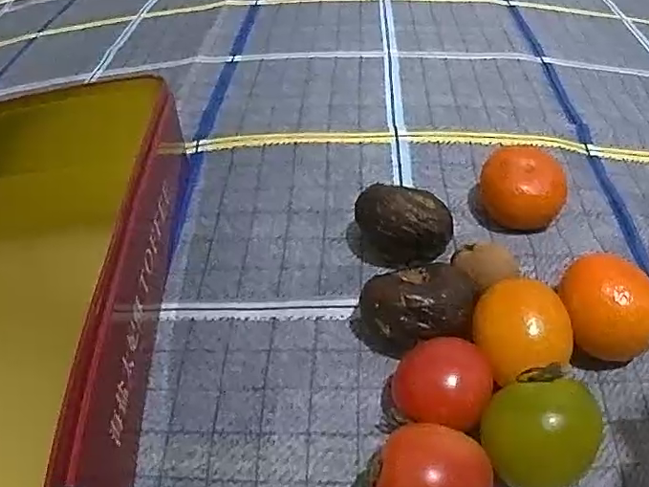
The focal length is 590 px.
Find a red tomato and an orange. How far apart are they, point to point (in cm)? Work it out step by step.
Red tomato: pixel (445, 382), depth ≈ 17.2 cm
Orange: pixel (520, 325), depth ≈ 18.0 cm
Offset in the image plane ≈ 3.1 cm
Depth offset = 18.0 − 17.2 = 0.8 cm
Straight-line distance = √(offset in the image plane² + depth offset²) = √(3.1² + 0.8²) = 3.2 cm
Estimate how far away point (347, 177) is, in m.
0.27
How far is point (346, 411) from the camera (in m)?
0.20
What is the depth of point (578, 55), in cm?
35.8
